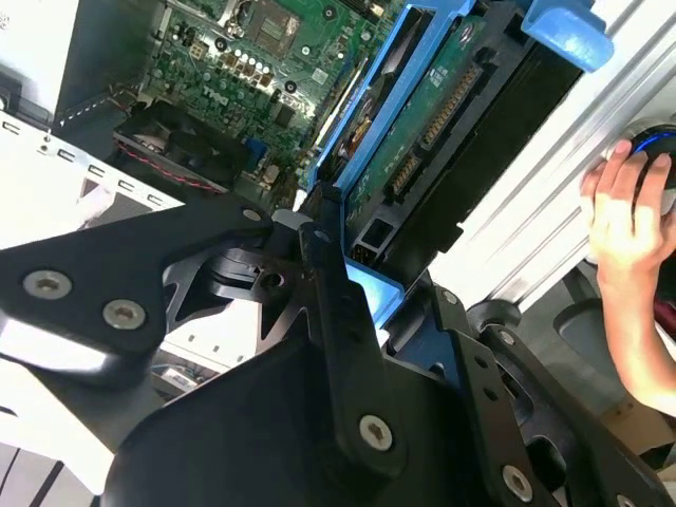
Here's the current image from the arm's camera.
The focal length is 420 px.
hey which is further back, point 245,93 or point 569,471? For point 245,93 versus point 569,471, the deeper object is point 245,93.
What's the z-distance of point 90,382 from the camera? Seen from the camera, point 90,382 lies at a depth of 6.3 cm.
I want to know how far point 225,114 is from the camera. The image puts point 225,114 at a depth of 42.6 cm.
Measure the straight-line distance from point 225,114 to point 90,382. Going straight from point 225,114 to point 90,382 covers 40.4 cm.
